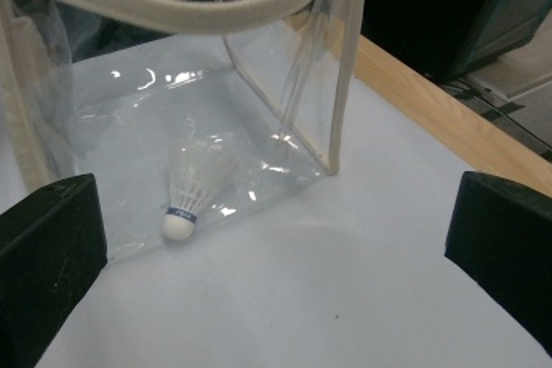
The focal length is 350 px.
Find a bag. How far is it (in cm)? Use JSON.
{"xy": [170, 93], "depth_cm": 40.6}
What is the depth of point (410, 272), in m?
0.272
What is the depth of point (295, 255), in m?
0.281
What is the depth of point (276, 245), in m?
0.286
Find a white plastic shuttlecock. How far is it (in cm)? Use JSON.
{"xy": [202, 164], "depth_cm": 33.5}
